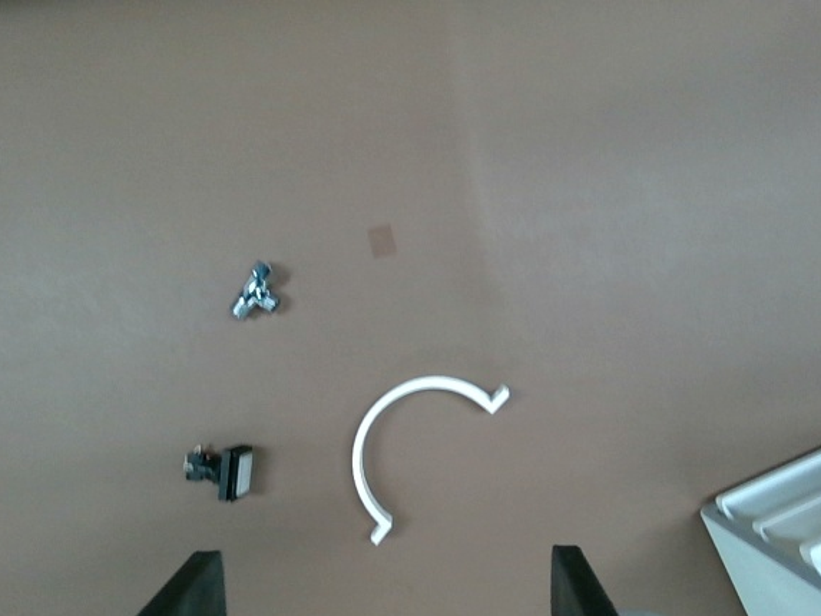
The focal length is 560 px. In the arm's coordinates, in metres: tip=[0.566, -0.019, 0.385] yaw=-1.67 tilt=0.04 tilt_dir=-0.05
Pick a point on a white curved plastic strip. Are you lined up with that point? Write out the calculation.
White curved plastic strip: at (436, 383)
Going straight down, the gripper lands at: (417, 392)
Gap right in the picture ≈ 0.019 m
Gap up in the picture ≈ 0.010 m
Picture right, in the arm's axes = (cos(yaw), sin(yaw)) = (cos(-1.67), sin(-1.67)) = (-0.099, -0.995)
Picture up, in the arm's axes = (-sin(yaw), cos(yaw)) = (0.995, -0.099)
Move = gap right * picture right + gap up * picture up = 0.019 * (-0.099, -0.995) + 0.010 * (0.995, -0.099) = (0.008, -0.020) m
New position = tip + move = (0.566, -0.019) + (0.008, -0.020) = (0.574, -0.039) m
Distance to move = sqrt(0.008^2 + (-0.020)^2) = 0.022 m
Lined up (within 0.02 m)? 0.022 >= 0.02, so no
